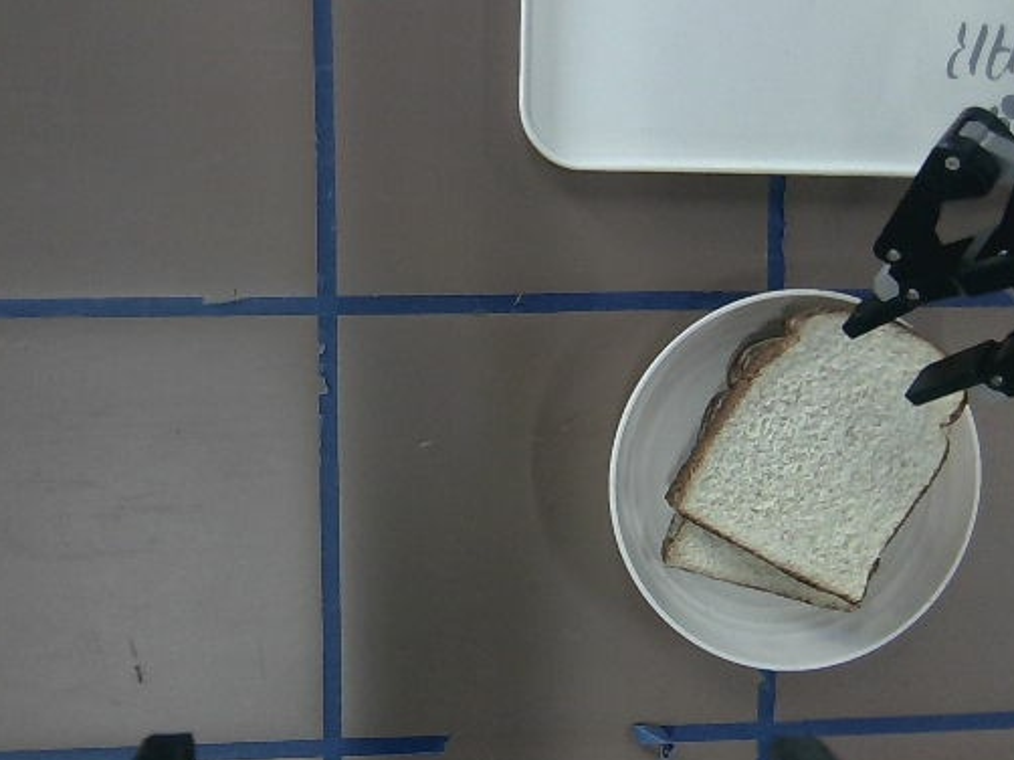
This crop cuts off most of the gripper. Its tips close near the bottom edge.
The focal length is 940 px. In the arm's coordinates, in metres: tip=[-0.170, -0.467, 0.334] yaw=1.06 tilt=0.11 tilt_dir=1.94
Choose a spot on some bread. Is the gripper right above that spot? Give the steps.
Bread: pixel (810, 463)
Going straight down, the gripper lands at: (388, 512)
Error right in the image ≈ 0.211 m
Error up in the image ≈ 0.023 m
Image right, in the arm's axes = (cos(yaw), sin(yaw)) = (cos(1.06), sin(1.06)) = (0.489, 0.872)
Image up, in the arm's axes = (-sin(yaw), cos(yaw)) = (-0.872, 0.489)
Move = error right · image right + error up · image up = 0.211 · (0.489, 0.872) + 0.023 · (-0.872, 0.489) = (0.083, 0.195) m
Target = tip + move = (-0.170, -0.467) + (0.083, 0.195) = (-0.087, -0.272) m
Distance to move = √(0.083² + 0.195²) = 0.212 m
Lined up (within 0.02 m)? 0.212 ≥ 0.02, so no
